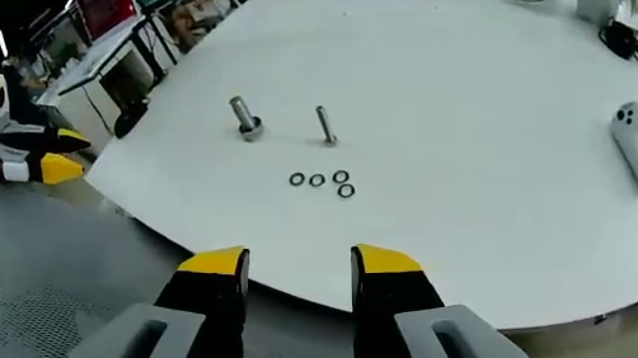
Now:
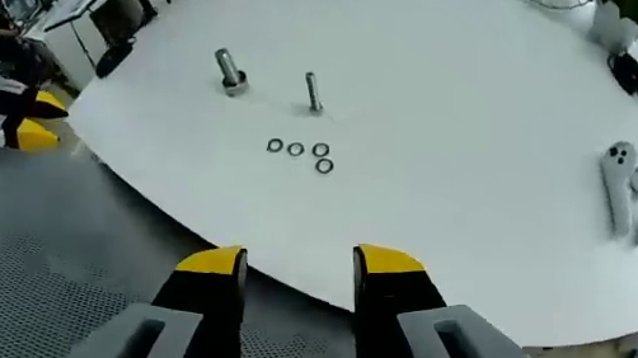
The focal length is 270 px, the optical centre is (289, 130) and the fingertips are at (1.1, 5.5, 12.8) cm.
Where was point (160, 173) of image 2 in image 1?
[189, 219]
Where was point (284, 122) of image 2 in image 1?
[302, 157]
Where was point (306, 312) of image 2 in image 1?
[333, 329]
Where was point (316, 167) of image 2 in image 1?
[338, 193]
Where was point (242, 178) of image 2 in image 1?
[268, 213]
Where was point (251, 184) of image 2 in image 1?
[277, 218]
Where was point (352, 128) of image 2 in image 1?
[365, 151]
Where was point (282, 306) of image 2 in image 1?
[309, 325]
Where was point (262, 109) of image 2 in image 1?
[280, 148]
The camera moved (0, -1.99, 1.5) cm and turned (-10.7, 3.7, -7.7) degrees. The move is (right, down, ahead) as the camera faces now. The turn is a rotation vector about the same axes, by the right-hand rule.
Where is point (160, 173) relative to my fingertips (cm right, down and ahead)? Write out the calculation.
Match in image 1: (189, 219)
Lens distortion: too large to triangulate
Depth by eye ≈ 31.7 cm
Right of the camera ≈ -16.6 cm
Down from the camera ≈ 5.5 cm
Offset = (right, down, depth) - fingertips = (-16.6, 5.5, 31.7) - (1.1, 5.5, 12.8) = (-17.7, 0.0, 18.9) cm
Would the fingertips close on that exact spot? no
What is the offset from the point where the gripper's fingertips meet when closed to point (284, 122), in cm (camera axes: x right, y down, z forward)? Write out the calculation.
Match in image 1: (302, 157)
Lens distortion: small
Corrected for the turn = (302, 157) rotated by (10.7, -3.7, 7.7) degrees = (284, 107)
Parallax in y = 107 - 122 = -15 px
Pixels from centre = 107 - 130 = -23 px
Depth = (focal length × move down - pixels from centre × move ahead) / parallax = (270 × (-1.99) - (-23) × 1.5) / (-15) = (-537.3 - (-34.5)) / (-15) = -502.8 / (-15) = 33.5 cm
Right of the camera = (x - centre x) × depth / focal length = (284 - 289) × 33.5 / 270 = -0.6 cm
Down from the camera = (y - centre y) × depth / focal length = (122 - 130) × 33.5 / 270 = -1.0 cm
Offset = (right, down, depth) - fingertips = (-0.6, -1.0, 33.5) - (1.1, 5.5, 12.8) = (-1.7, -6.5, 20.7) cm
Would the fingertips close on that exact spot? no
